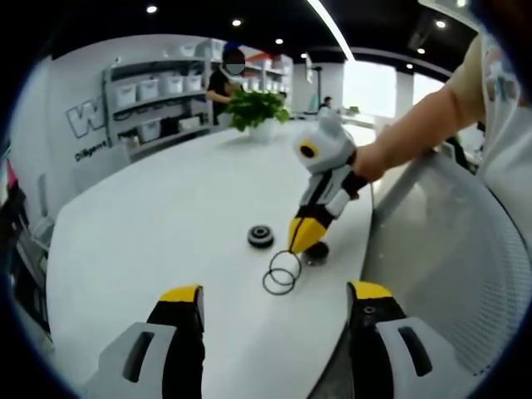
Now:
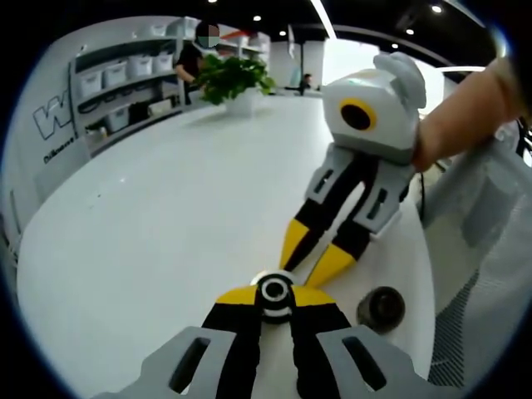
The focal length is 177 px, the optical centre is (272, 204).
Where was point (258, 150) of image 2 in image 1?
[269, 169]
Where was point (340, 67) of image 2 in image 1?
[359, 90]
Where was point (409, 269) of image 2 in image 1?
[346, 239]
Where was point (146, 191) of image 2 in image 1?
[192, 190]
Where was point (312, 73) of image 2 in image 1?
[333, 96]
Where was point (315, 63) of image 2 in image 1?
[336, 86]
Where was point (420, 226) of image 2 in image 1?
[368, 219]
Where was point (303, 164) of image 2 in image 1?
[296, 180]
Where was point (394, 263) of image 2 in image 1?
[336, 234]
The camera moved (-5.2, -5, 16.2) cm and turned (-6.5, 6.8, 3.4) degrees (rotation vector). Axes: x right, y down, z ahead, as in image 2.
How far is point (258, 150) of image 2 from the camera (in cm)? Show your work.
Same point in image 1: (269, 169)
Lens distortion: small
Without the rotation = (269, 169) rotated by (6.5, -6.8, -3.4) degrees = (245, 148)
Parallax in x = 245 − 258 = -13 px
Pixels from centre = 245 − 272 = -27 px
Depth = (focal length × move right − pixels from centre × move ahead) / parallax = (177 × (-5.2) − (-27) × 16.2) / (-13) = (-920.4 − (-437.4)) / (-13) = -483 / (-13) = 37.2 cm
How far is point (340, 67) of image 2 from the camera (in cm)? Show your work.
Same point in image 1: (359, 90)
Lens distortion: too large to triangulate
Depth ≈ 347.1 cm
